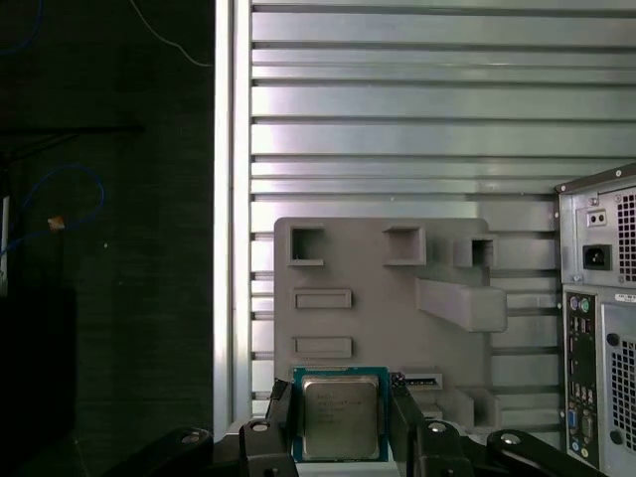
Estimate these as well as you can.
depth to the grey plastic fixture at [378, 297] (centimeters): 39
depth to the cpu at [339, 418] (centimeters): 14
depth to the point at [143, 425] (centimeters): 121
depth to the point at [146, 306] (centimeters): 123
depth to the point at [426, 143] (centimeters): 41
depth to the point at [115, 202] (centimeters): 125
